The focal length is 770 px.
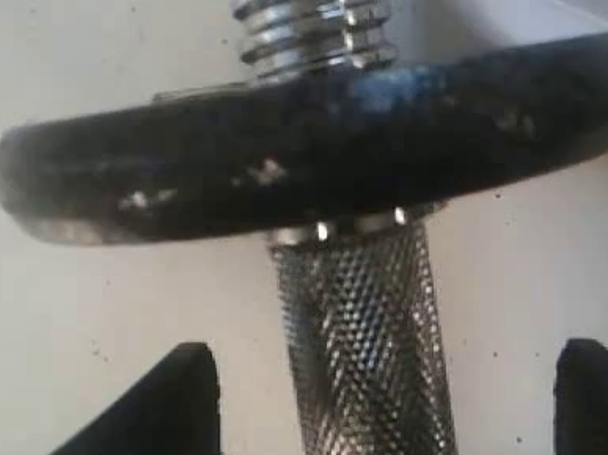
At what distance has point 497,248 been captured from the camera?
0.566 ft

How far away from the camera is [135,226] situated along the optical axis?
3.17 inches

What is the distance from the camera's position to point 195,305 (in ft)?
0.57

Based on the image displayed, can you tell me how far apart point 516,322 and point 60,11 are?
0.12 m

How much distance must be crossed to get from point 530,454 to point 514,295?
37 millimetres

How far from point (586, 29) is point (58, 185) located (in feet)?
0.39

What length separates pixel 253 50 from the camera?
10.7 cm

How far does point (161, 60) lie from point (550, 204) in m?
0.09

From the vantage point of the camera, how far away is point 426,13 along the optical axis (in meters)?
0.15

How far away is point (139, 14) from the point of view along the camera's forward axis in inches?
6.51

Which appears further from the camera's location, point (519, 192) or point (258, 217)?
point (519, 192)

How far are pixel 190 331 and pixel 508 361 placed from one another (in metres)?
0.07

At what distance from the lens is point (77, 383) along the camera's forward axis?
17.7 centimetres

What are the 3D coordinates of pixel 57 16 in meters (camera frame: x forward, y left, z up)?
(0.167, 0.051, 0.044)

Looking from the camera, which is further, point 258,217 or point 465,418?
point 465,418

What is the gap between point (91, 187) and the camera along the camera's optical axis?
0.264 feet

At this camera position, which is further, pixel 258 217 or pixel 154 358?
pixel 154 358

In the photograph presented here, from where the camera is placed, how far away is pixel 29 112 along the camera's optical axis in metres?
0.17

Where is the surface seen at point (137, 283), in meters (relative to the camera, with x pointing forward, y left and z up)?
(0.174, 0.036, -0.012)

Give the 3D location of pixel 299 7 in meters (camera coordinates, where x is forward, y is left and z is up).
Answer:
(0.102, 0.001, 0.029)
